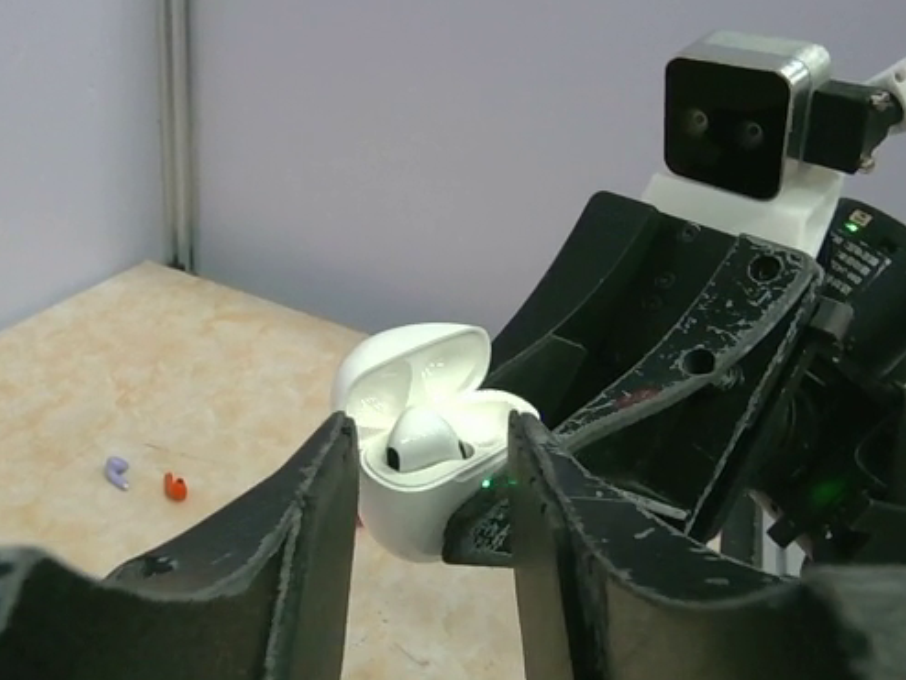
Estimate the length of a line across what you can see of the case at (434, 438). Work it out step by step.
Real span ≈ 4.0 cm
Edges: (337, 373), (491, 477)
Apparent span = √((491 - 337)² + (477 - 373)²) = 186 px
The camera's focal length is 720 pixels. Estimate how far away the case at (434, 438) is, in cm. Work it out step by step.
Distance = focal length · real span / apparent span = 720 · 4.0 / 186 = 15.5 cm
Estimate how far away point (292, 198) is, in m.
0.842
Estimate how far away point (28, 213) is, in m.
0.712
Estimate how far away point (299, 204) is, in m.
0.841
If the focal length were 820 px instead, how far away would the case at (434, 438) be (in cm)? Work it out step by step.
Distance = focal length · real span / apparent span = 820 · 4.0 / 186 = 17.6 cm
